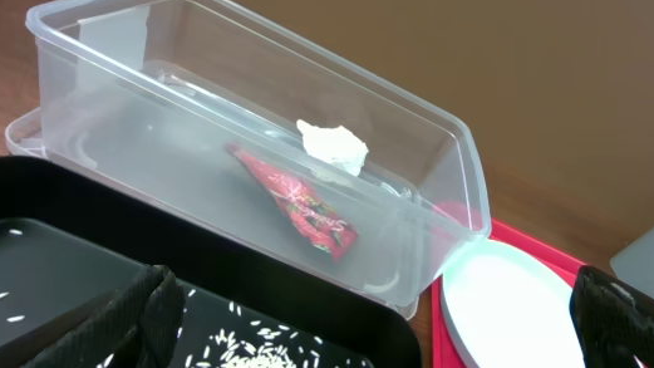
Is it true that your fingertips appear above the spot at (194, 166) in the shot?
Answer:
No
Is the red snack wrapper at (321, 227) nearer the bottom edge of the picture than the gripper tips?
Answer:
No
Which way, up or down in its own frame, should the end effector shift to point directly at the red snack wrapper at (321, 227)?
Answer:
Down
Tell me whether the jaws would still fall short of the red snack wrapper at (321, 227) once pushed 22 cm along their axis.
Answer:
No
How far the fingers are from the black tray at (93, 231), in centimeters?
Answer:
22.8 cm
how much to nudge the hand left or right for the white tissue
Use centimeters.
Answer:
Left by 4.1 cm
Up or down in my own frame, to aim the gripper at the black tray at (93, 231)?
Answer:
Down
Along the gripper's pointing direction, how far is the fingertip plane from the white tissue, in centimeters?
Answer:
26.6 cm
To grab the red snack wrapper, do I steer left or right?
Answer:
Left
